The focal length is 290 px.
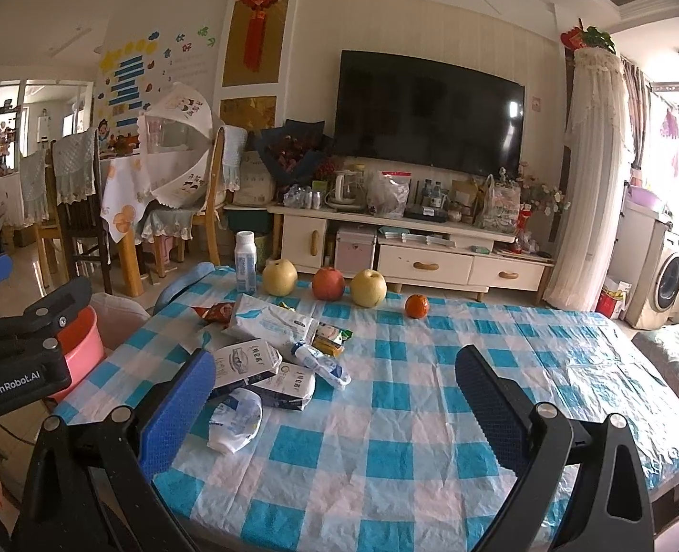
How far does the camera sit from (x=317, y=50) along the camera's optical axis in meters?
1.470

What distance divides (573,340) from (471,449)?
0.456 m

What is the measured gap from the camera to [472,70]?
1.369m

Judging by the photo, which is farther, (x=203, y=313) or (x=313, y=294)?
(x=313, y=294)

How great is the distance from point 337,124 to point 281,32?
31.97 inches

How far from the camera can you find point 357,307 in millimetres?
637

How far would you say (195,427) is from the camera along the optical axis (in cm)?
30.3

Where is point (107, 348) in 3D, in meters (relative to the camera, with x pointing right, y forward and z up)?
(-0.555, 0.525, -0.177)

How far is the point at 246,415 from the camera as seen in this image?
1.059ft

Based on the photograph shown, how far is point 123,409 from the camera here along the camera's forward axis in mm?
62

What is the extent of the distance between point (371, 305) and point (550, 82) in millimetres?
2122

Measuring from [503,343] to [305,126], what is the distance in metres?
1.634

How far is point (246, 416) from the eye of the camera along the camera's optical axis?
322 mm

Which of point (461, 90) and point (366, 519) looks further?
point (461, 90)

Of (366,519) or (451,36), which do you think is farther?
(451,36)

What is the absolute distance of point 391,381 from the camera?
16.88 inches

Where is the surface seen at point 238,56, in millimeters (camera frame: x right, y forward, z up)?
(-691, 1498, 1491)
